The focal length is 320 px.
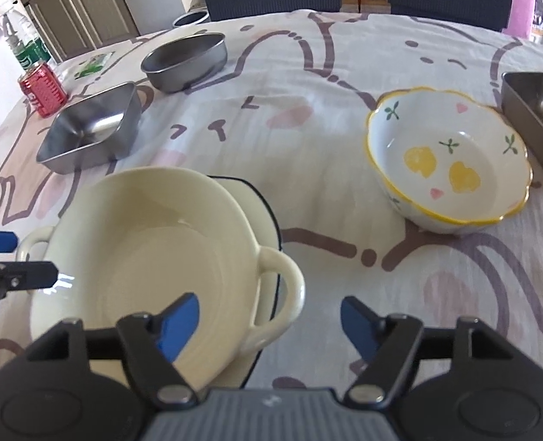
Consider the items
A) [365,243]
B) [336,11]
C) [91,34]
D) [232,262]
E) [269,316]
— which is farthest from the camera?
[91,34]

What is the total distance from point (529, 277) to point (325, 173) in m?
0.201

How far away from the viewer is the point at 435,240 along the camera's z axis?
23.1cm

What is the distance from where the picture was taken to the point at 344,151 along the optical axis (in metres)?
0.292

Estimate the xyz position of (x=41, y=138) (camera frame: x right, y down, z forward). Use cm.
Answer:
(-37.4, -13.6, 41.8)

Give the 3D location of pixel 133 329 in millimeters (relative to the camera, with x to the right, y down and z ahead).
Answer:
(-38, 30, 79)

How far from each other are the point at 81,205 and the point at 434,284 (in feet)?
0.926

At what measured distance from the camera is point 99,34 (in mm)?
1991

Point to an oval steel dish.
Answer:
(183,60)

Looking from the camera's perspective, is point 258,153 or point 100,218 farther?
point 258,153

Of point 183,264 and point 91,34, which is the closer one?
point 183,264

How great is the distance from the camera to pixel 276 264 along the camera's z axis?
0.174 metres

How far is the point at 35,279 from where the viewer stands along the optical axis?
16.9 centimetres

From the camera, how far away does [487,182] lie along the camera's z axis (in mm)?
240

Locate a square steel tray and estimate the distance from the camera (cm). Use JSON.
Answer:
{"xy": [92, 131], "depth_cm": 38.2}

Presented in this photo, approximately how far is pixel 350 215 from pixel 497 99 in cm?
25.8

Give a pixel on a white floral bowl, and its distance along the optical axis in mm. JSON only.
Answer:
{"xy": [449, 166], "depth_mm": 255}

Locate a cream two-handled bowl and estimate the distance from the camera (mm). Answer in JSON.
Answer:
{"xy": [149, 245], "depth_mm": 246}

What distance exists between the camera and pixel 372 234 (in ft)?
0.800

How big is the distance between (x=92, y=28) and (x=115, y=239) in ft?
8.567

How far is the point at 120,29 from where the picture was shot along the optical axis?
1.962m
